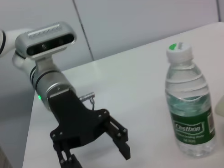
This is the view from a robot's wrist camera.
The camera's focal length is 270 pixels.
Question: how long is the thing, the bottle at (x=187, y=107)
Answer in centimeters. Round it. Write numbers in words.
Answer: Eighteen centimetres.

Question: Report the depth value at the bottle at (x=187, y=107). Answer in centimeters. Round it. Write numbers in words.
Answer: Thirty-eight centimetres.

